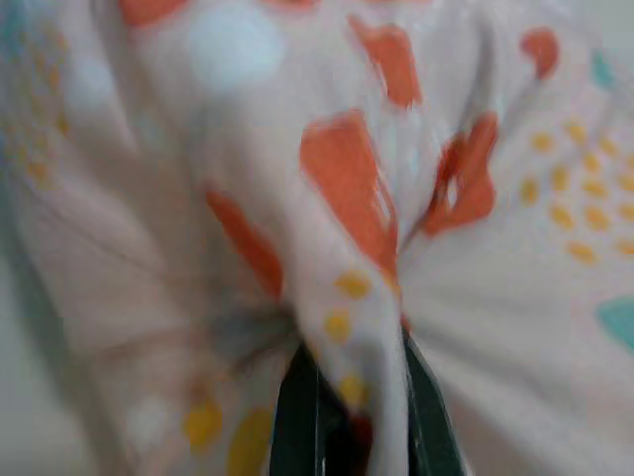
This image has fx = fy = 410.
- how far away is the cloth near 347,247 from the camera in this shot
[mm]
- around 71 millimeters
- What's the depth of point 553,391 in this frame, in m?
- around 0.093 meters
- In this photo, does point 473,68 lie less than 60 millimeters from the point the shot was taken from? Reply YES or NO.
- NO
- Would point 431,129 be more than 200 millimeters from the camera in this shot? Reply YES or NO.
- NO
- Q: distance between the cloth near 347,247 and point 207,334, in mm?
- around 48 millimeters
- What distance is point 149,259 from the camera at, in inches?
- around 3.9 inches
